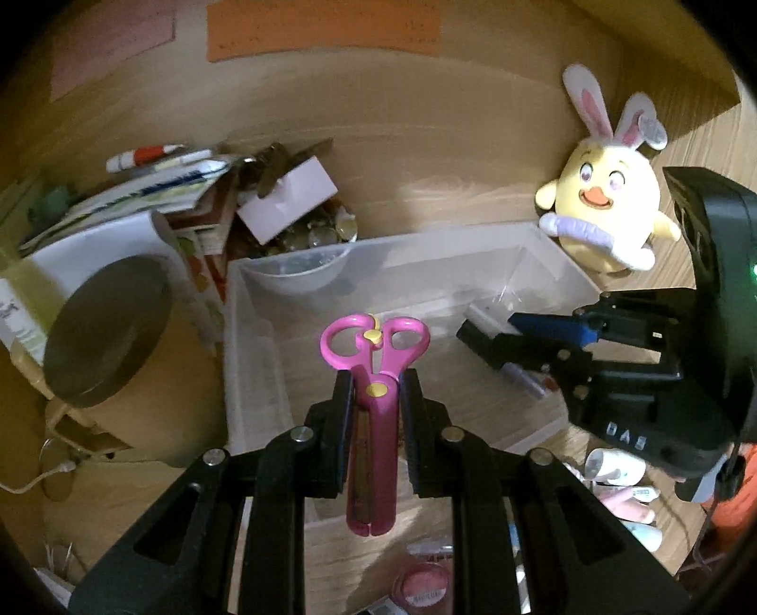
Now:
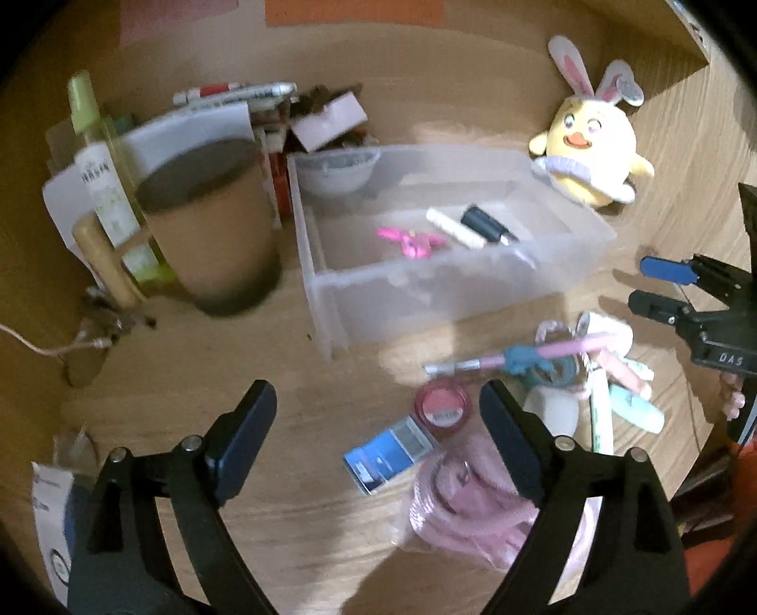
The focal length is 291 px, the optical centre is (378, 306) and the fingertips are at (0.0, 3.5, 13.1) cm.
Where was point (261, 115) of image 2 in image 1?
[186, 212]
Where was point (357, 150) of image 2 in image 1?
[322, 245]
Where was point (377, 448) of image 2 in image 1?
out of view
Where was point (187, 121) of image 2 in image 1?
[87, 239]
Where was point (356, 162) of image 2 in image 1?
[322, 260]
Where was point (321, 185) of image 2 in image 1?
[282, 286]
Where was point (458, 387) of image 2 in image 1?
[444, 565]
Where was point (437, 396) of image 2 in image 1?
[419, 580]
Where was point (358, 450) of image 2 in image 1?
out of view
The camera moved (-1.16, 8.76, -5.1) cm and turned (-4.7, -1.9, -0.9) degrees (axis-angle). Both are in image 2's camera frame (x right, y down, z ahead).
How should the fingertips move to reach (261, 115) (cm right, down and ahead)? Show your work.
In image 1: (186, 212)
Lens distortion: too large to triangulate
Depth by eye ≈ 18.5 cm
Right of the camera ≈ -9.5 cm
Down from the camera ≈ -15.5 cm
Offset = (right, down, depth) - fingertips = (-9.5, -15.5, 18.5) - (0.0, 3.5, 13.1) = (-9.5, -19.0, 5.4) cm
Would closing now pinch that exact spot? no
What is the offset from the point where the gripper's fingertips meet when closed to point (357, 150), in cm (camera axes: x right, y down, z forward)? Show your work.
In image 1: (322, 245)
Lens distortion: too large to triangulate
Depth by eye ≈ 23.9 cm
Right of the camera ≈ -1.9 cm
Down from the camera ≈ -14.3 cm
Offset = (right, down, depth) - fingertips = (-1.9, -14.3, 23.9) - (0.0, 3.5, 13.1) = (-1.9, -17.8, 10.8) cm
Would closing now pinch that exact spot? no
